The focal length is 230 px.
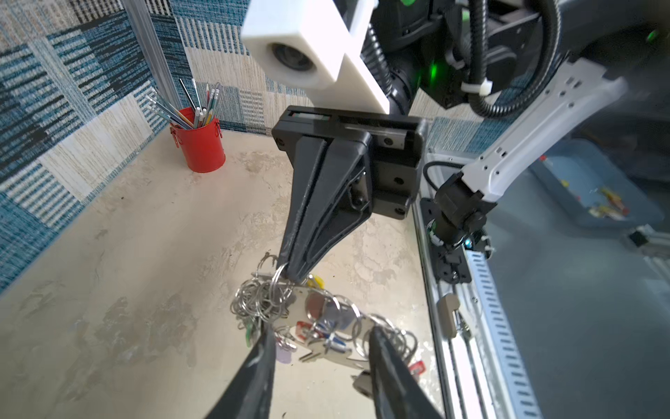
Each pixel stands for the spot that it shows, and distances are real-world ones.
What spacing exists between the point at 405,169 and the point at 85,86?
681mm

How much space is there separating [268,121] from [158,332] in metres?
0.574

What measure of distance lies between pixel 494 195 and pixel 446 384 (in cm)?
28.6

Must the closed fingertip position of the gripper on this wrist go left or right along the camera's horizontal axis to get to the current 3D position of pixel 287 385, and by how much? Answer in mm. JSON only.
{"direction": "left", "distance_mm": 49}

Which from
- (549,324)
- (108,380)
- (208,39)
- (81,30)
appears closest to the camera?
(108,380)

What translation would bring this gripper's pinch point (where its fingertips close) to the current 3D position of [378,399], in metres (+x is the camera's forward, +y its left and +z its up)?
(-0.014, -0.020, -0.012)

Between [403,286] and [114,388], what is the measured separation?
459mm

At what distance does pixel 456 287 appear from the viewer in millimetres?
447

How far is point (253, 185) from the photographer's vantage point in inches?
22.55

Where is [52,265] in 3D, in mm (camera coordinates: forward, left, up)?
(412, 474, -106)

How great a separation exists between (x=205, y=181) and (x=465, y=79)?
1.813 feet

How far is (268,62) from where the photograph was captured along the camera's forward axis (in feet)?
0.336

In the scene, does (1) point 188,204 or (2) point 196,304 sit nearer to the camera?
(2) point 196,304

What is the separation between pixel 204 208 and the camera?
51.7cm

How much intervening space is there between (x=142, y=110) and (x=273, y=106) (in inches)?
13.77

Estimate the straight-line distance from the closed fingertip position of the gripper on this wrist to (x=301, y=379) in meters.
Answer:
0.311

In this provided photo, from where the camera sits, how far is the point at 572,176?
2.188 ft

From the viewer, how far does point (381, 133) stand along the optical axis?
143 mm

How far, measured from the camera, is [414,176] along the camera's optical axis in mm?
149

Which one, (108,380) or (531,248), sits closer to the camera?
(108,380)

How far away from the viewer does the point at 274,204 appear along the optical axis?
0.540m

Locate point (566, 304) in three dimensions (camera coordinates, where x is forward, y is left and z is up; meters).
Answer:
(0.443, -0.464, -0.181)

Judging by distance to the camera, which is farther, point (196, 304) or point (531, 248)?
point (531, 248)

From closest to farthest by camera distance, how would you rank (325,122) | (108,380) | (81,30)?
(325,122) → (108,380) → (81,30)

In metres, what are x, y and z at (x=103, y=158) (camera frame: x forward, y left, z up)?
(0.549, 0.510, 0.096)

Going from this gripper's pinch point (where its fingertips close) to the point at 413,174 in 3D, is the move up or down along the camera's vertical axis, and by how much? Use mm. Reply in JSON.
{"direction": "up", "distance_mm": 67}

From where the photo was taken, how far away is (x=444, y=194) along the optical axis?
16.96 inches
